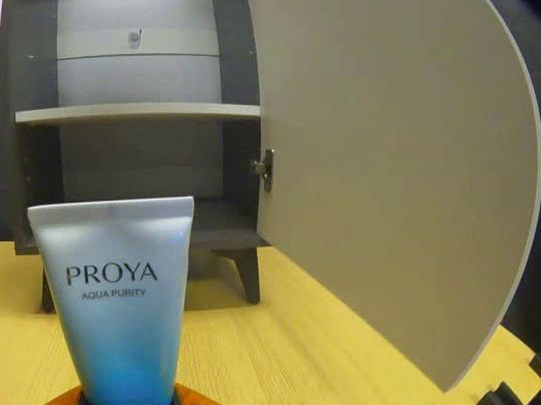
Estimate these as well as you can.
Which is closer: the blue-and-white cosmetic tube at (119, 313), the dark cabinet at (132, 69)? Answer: The nearer one is the blue-and-white cosmetic tube.
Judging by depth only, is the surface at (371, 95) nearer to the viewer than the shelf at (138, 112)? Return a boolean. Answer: true
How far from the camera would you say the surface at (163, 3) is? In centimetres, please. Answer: Approximately 60.7 cm.
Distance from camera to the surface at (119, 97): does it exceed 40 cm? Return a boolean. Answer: true
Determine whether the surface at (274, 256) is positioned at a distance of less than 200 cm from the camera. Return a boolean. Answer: true
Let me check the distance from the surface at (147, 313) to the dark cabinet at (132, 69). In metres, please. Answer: About 0.670 m apart.
